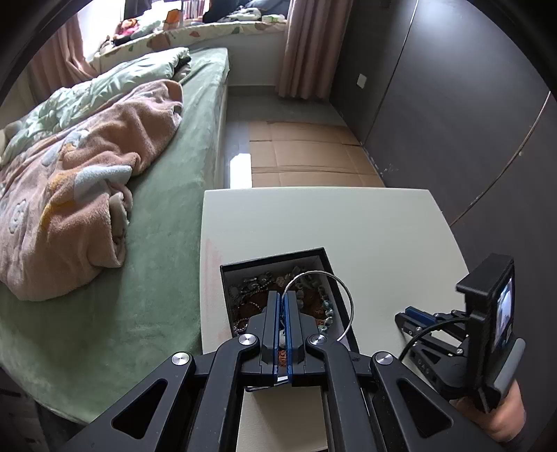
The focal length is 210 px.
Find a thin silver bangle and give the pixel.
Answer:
[343, 296]

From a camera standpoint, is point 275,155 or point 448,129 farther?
point 275,155

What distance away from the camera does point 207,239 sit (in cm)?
26.3

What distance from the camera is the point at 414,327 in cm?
20.1

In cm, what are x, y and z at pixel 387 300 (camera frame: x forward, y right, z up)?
(24.8, 14.0, -7.7)

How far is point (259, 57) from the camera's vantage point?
1.12m

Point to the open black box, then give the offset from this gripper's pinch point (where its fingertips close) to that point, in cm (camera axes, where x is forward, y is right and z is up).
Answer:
(275,261), offset (7.6, -0.4, 1.6)

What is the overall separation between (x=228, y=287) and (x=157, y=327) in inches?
4.08

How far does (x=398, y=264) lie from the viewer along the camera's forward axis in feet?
0.90

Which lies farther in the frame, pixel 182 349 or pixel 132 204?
pixel 132 204

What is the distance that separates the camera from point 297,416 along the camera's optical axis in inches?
6.68

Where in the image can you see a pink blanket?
(87, 167)

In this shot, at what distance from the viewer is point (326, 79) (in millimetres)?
1235

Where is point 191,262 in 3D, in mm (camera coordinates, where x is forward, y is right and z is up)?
(249, -110, -26)

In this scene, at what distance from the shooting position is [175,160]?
1.098ft

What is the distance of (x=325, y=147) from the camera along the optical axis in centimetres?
110.7

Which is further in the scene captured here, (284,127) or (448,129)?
(284,127)

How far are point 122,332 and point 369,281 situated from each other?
31.9 centimetres

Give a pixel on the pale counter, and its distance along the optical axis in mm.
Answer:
[348,222], 301 mm

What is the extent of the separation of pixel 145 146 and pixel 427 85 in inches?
39.48

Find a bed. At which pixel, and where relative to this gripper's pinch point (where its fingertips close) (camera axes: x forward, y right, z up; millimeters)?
[167,194], offset (162, -173, 107)
